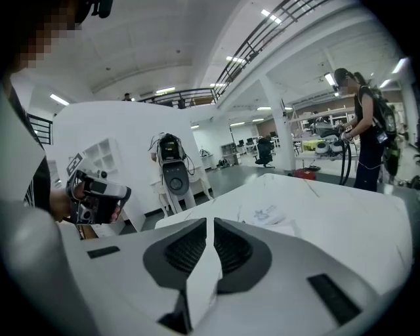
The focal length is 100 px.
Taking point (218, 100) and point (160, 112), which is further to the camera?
point (218, 100)

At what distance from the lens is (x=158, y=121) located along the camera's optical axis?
6.106 feet

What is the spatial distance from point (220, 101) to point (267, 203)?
4.092m

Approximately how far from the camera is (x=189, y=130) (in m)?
2.111

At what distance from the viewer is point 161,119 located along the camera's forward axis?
1.880m

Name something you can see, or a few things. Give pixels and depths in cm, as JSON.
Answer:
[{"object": "paper scrap", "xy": [268, 213], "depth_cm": 24.3}]

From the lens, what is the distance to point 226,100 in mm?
3162

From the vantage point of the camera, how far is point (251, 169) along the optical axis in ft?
10.262

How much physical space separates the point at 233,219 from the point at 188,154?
2.004 metres

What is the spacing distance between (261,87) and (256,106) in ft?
6.607

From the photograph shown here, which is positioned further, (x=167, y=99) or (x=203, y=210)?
(x=167, y=99)

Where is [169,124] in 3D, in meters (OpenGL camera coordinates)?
(-0.864, 1.010, -1.952)

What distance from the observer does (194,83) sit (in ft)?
15.918

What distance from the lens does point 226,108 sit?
3410 mm

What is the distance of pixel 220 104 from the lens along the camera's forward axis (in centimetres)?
352.4

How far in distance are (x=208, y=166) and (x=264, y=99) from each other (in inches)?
157.45

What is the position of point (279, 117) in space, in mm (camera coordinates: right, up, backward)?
(1523, 1154, -1739)

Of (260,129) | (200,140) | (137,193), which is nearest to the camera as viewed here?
(137,193)
